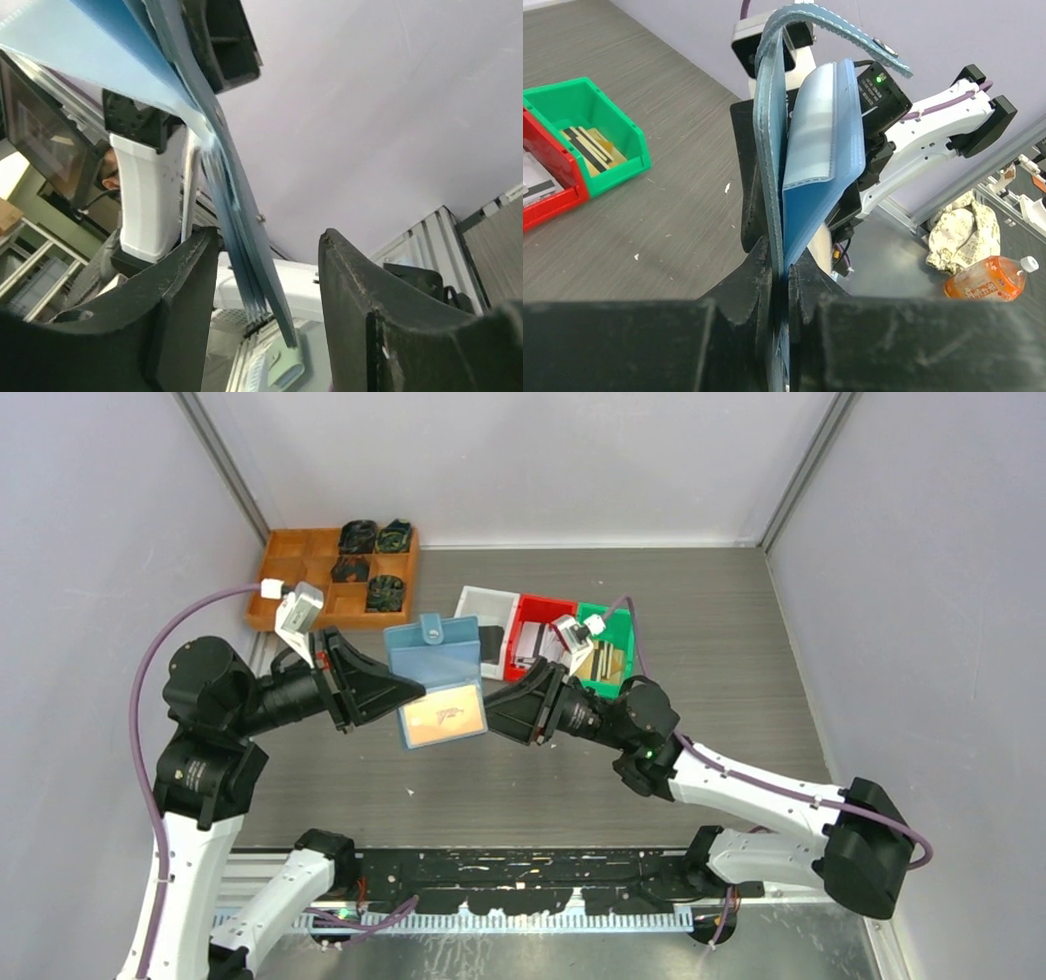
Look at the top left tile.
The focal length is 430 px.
Query: Is the thin blue leaves at (207, 139) on the gripper's line, within 1.6 cm?
A. Yes
B. No
Result: B
Query: Compute the distance along the gripper's forward axis from the finger tips to the thin blue leaves at (207, 139).
Result: 1.4 cm
